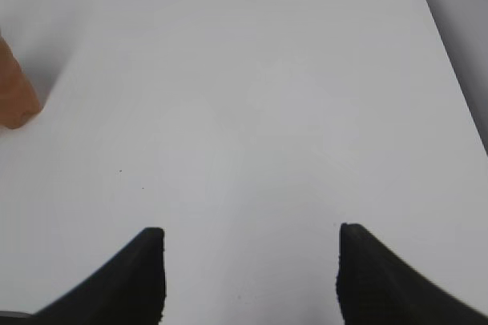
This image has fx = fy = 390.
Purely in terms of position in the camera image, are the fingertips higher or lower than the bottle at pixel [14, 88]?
Lower.
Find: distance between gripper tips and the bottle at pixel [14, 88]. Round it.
38 centimeters.
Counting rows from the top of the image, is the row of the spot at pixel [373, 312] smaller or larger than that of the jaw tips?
Larger.
